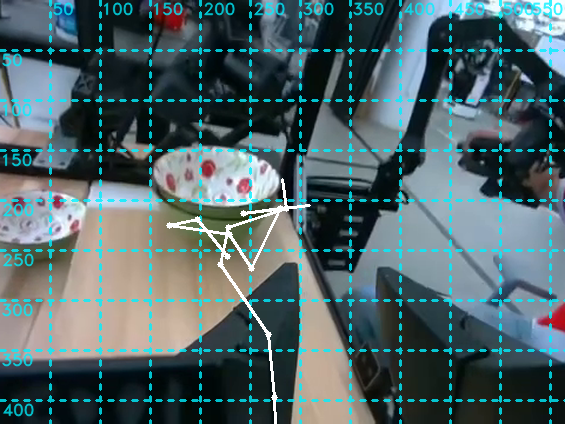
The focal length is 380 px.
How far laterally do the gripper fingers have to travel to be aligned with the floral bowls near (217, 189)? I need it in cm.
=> 11 cm left
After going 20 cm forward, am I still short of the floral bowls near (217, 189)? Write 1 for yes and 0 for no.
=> 1
